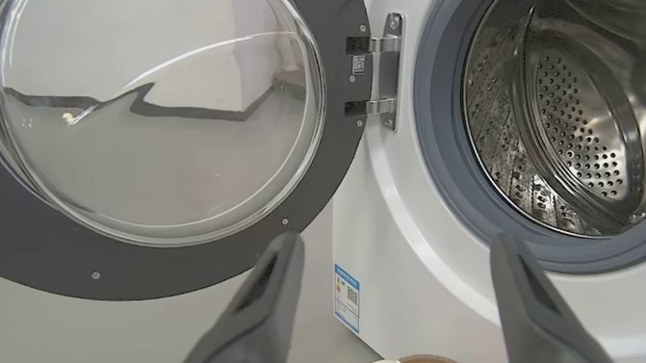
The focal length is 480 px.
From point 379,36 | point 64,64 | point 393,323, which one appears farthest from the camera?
point 393,323

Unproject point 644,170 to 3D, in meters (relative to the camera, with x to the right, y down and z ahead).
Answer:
(0.495, -0.016, 0.673)

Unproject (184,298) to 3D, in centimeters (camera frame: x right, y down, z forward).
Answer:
(-24.8, 20.9, 88.6)

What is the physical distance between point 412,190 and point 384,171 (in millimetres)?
46

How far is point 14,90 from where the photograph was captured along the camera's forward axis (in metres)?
0.39

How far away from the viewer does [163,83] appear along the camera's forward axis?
1.406ft

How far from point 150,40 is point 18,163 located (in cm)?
14.7

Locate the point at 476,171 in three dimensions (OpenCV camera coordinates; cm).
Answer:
(18.8, -1.2, 56.7)

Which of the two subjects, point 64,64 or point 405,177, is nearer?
point 64,64

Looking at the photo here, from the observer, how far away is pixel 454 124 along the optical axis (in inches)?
22.06

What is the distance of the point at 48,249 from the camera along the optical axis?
1.489ft

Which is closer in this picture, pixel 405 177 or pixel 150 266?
pixel 150 266

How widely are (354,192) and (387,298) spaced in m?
0.16

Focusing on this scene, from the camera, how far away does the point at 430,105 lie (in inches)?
20.95

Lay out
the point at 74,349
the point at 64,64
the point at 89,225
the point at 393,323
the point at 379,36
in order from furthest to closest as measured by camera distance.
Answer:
the point at 74,349, the point at 393,323, the point at 379,36, the point at 89,225, the point at 64,64

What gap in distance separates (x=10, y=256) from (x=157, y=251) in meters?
0.12

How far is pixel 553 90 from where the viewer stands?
69.2 centimetres

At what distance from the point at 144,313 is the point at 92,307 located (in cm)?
9.3

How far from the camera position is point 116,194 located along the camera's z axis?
454mm

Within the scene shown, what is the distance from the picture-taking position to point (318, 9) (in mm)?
471

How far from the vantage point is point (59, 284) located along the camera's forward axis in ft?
1.56

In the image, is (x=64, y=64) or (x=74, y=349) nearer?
(x=64, y=64)

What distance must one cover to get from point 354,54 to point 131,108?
234 mm
